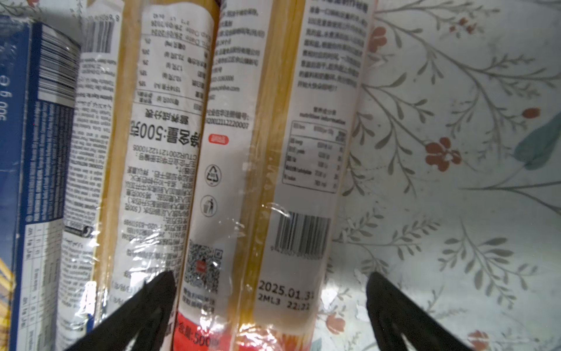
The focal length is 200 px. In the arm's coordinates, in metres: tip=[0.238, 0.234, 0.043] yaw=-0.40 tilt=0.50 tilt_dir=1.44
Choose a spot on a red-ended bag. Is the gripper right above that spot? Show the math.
Red-ended bag: pixel (273, 137)
Where the gripper would land: (269, 277)
Offset right in the picture ≈ 0.002 m
Offset up in the picture ≈ 0.067 m
Picture right, in the arm's axes = (cos(yaw), sin(yaw)) = (cos(-0.40), sin(-0.40)) = (0.921, -0.389)
Picture up, in the arm's axes = (-sin(yaw), cos(yaw)) = (0.389, 0.921)
Move = offset right × picture right + offset up × picture up = 0.002 × (0.921, -0.389) + 0.067 × (0.389, 0.921) = (0.028, 0.061) m
Target = tip + move = (0.238, 0.234) + (0.028, 0.061) = (0.266, 0.295) m
Distance to move = √(0.028² + 0.061²) = 0.067 m
Lined up (within 0.02 m)? 0.067 ≥ 0.02, so no
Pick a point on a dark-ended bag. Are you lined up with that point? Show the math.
Dark-ended bag: pixel (164, 91)
Where the gripper would land: (269, 277)
Offset right in the picture ≈ -0.056 m
Offset up in the picture ≈ 0.091 m
Picture right, in the arm's axes = (cos(yaw), sin(yaw)) = (cos(-0.40), sin(-0.40)) = (0.921, -0.389)
Picture up, in the arm's axes = (-sin(yaw), cos(yaw)) = (0.389, 0.921)
Move = offset right × picture right + offset up × picture up = -0.056 × (0.921, -0.389) + 0.091 × (0.389, 0.921) = (-0.016, 0.106) m
Target = tip + move = (0.238, 0.234) + (-0.016, 0.106) = (0.222, 0.340) m
Distance to move = √((-0.016)² + 0.106²) = 0.107 m
Lined up (within 0.02 m)? 0.107 ≥ 0.02, so no
